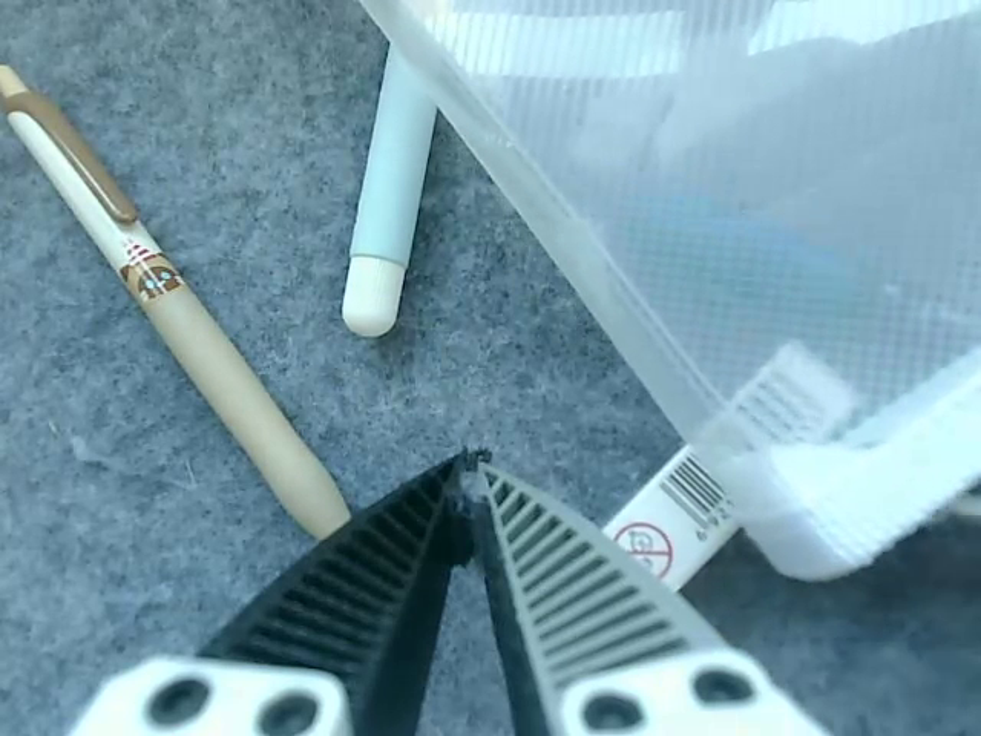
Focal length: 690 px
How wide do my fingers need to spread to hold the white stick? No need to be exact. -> 1 centimeter
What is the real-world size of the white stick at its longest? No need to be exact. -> 5 centimeters
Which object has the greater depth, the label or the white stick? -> the white stick
